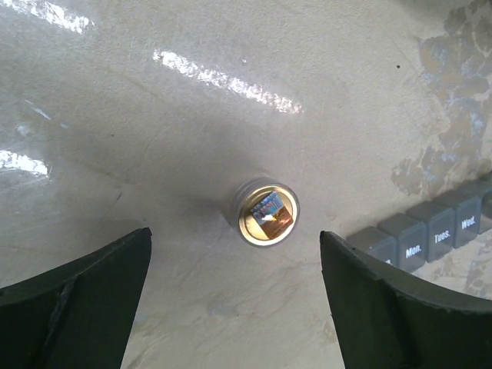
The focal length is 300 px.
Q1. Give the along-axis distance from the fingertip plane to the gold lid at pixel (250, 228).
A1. 1.3cm along the approach axis.

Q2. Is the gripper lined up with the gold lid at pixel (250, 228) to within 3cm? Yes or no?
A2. yes

